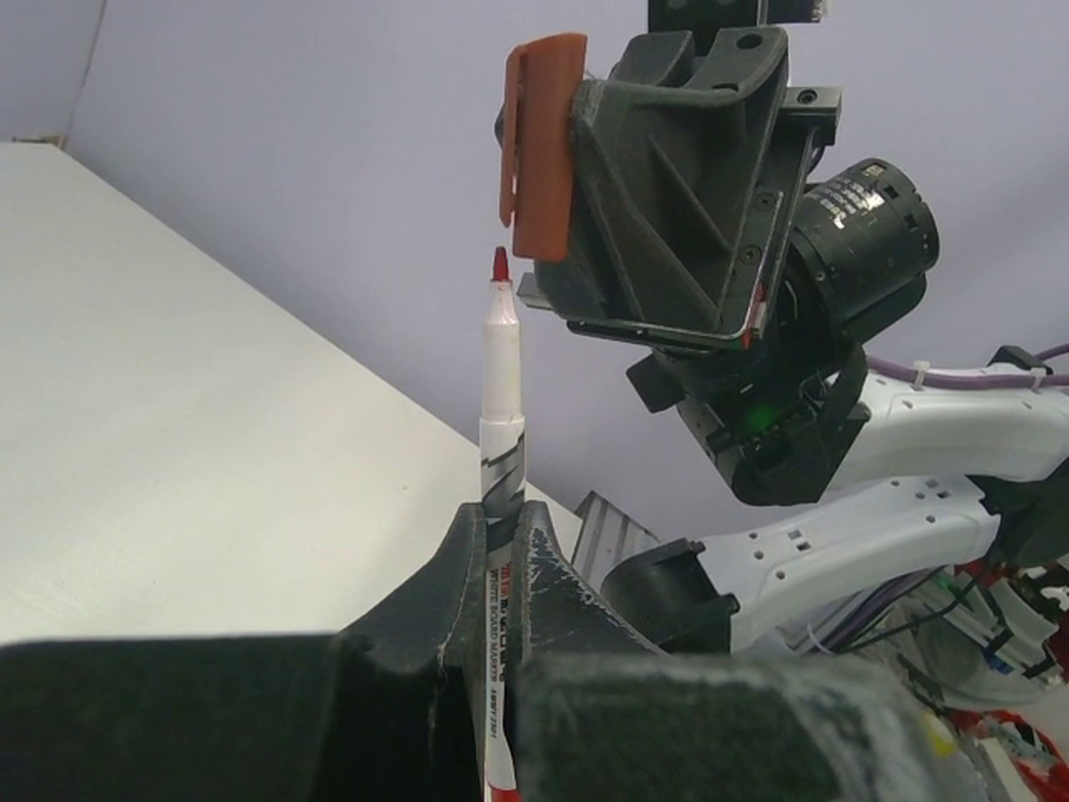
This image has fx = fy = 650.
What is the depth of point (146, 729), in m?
0.031
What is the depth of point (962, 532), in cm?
41.4
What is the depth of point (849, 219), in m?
0.258
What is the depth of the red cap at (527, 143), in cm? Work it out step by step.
Real size ~ 1.3 cm
Edges: (500, 141), (568, 148)
Size in the image = sqrt((568 - 500)**2 + (148 - 141)**2) = 68 px
Distance = focal length * real size / size in the image = 650 * 1.3 / 68 = 12.4 cm
